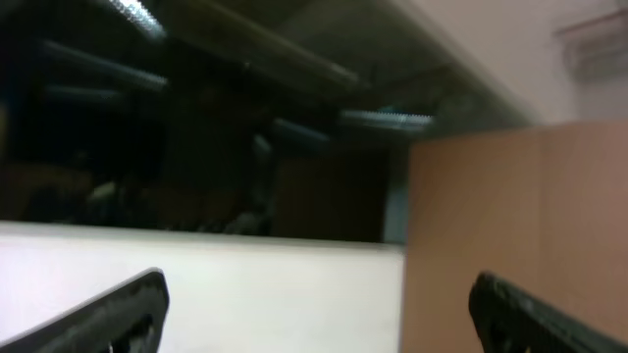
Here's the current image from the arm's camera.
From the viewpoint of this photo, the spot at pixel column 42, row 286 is 507 millimetres away.
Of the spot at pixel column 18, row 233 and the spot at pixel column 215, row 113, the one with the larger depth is the spot at pixel column 215, row 113.
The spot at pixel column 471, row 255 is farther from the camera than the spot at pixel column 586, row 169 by 173 millimetres.
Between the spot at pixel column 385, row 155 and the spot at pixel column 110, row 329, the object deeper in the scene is the spot at pixel column 385, row 155.
